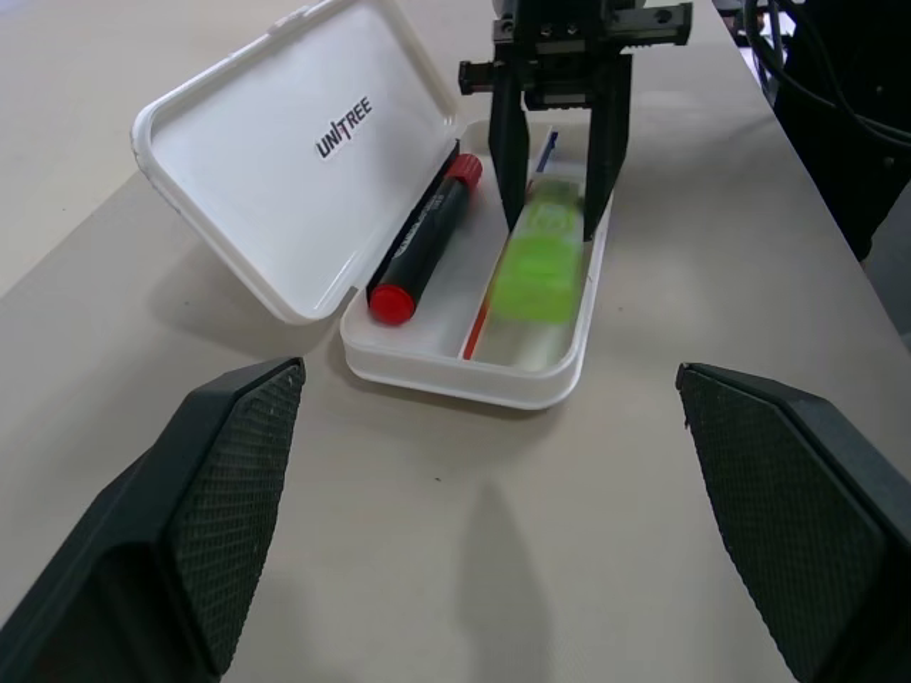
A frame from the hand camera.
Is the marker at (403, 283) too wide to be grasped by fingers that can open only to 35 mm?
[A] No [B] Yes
A
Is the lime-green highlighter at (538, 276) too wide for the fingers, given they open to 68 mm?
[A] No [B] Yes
A
